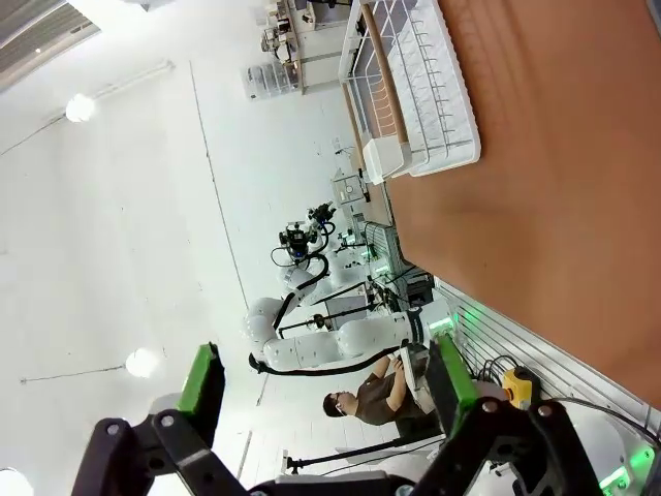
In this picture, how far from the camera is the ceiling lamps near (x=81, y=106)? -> 3133 mm
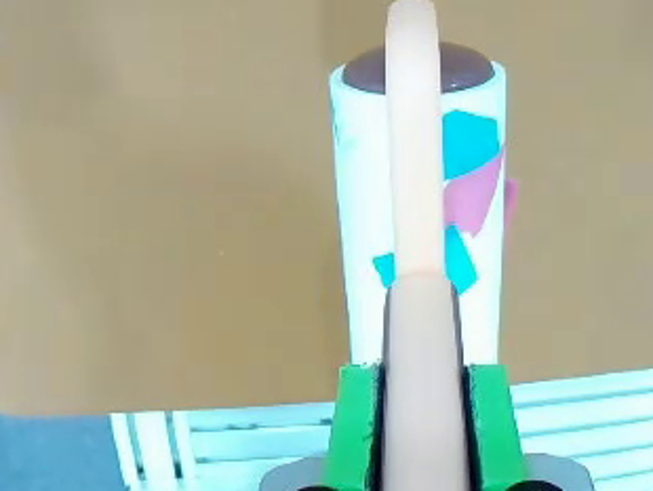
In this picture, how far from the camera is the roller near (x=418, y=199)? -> 155 mm
